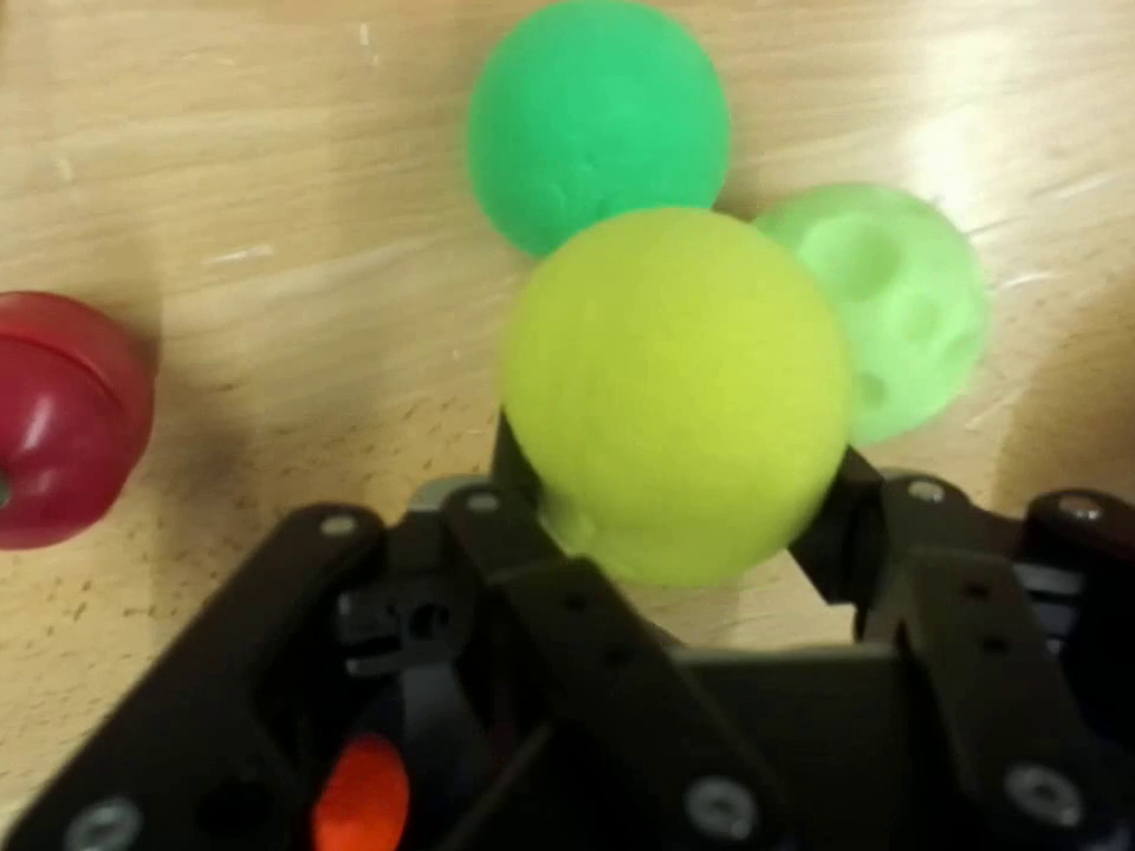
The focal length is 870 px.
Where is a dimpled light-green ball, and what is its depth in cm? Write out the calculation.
Pixel: (889, 309)
Edge pixels: (841, 184), (942, 409)
Apparent span = sqrt((942 - 841)^2 + (409 - 184)^2) = 247 px
Physical span ≈ 5.8 cm
Depth = focal length * physical span / apparent span = 870 * 5.8 / 247 = 20.4 cm
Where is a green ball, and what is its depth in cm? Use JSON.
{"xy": [597, 125], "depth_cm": 17.5}
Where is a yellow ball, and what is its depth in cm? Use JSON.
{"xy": [676, 379], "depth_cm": 12.9}
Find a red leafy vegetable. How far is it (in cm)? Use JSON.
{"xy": [27, 415], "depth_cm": 17.5}
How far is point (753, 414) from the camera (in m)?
0.130
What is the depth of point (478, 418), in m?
0.245
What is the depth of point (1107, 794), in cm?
6.8
